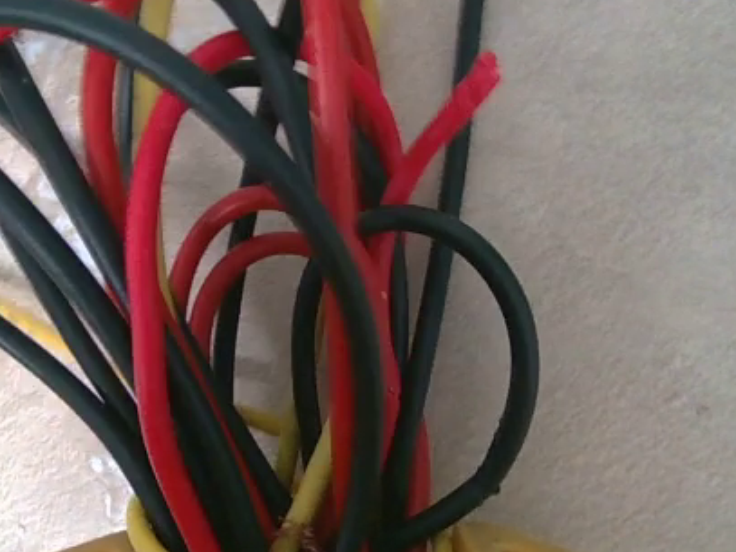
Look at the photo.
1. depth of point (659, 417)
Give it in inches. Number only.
3.8
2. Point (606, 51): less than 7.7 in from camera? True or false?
true
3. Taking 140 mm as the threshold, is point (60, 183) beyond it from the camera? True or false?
false
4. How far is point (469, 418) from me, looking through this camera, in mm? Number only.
102
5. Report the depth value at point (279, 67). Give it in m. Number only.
0.079
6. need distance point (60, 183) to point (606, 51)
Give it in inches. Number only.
2.8
